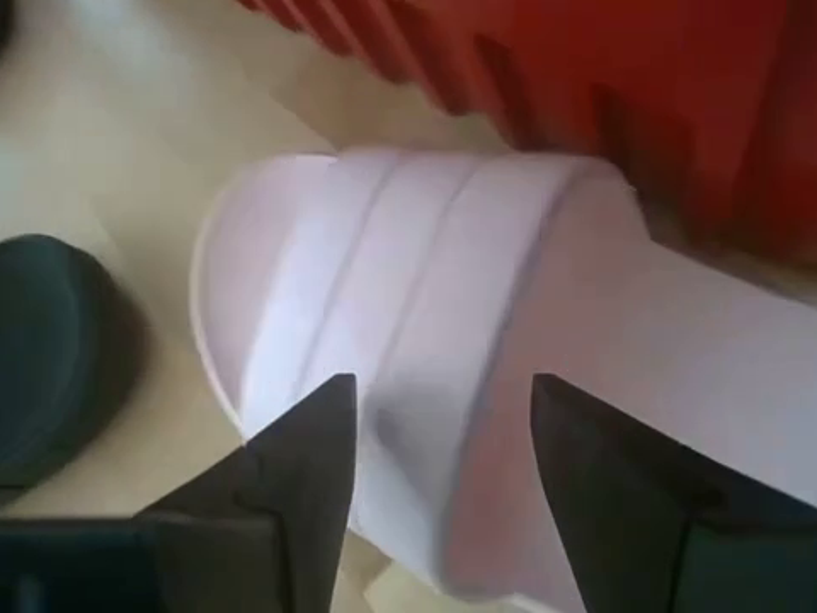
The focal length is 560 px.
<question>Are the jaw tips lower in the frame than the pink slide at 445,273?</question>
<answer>yes</answer>
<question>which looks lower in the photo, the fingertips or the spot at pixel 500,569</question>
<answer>the spot at pixel 500,569</answer>
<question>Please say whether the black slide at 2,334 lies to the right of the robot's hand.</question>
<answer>no</answer>
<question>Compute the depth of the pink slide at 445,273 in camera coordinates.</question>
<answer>11.4 centimeters</answer>
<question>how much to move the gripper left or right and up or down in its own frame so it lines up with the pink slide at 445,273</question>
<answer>0.2 centimeters left; 2.2 centimeters up</answer>
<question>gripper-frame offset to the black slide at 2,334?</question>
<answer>15.9 centimeters left; 2.5 centimeters down; 8.9 centimeters forward</answer>
